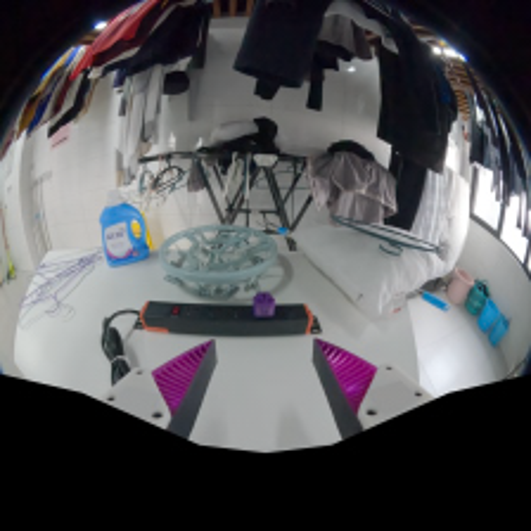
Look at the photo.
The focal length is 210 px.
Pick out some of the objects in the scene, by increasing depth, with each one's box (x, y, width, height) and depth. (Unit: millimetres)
- black power strip: [137, 301, 185, 36]; 336 mm
- purple cube: [254, 292, 21, 26]; 349 mm
- wire clothes hanger: [332, 216, 109, 40]; 472 mm
- blue brush: [422, 292, 28, 19]; 488 mm
- blue detergent bottle: [100, 190, 49, 78]; 508 mm
- black drying rack: [140, 152, 173, 80]; 941 mm
- gray shirt: [306, 152, 92, 71]; 988 mm
- black pants: [386, 152, 41, 78]; 1026 mm

